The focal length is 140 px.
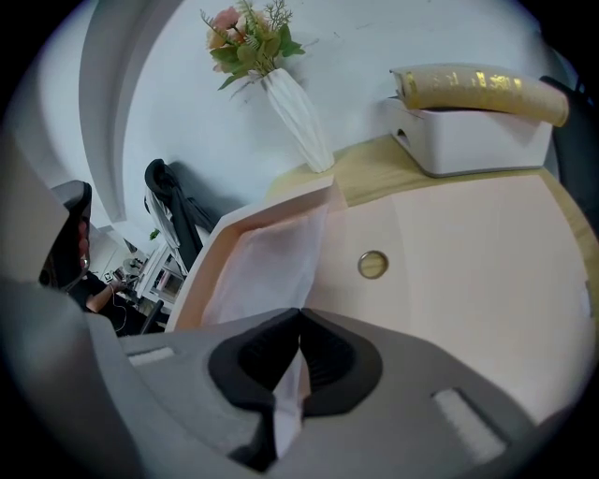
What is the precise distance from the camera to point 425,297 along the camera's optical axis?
0.088 m

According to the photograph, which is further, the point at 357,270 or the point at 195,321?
the point at 195,321

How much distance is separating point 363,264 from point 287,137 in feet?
1.197

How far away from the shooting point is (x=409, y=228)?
127 mm

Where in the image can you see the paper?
(267,267)

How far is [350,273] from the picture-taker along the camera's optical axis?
0.136 meters

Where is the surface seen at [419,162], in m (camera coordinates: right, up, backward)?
(0.178, 0.114, -0.155)

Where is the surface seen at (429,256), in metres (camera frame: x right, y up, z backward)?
(0.119, -0.016, -0.102)

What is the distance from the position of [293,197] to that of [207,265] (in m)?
0.159

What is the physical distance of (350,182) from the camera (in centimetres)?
22.5

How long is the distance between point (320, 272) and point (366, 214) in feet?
0.301

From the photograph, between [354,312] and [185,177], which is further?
[185,177]

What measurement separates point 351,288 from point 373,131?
0.362 metres

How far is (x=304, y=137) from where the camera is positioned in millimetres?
230

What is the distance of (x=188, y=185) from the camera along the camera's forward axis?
53.1 centimetres

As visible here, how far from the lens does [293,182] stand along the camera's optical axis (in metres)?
0.341

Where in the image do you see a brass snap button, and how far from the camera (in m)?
(372, 265), 0.129 m

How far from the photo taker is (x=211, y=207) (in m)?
0.628

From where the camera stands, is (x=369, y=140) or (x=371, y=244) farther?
(x=369, y=140)
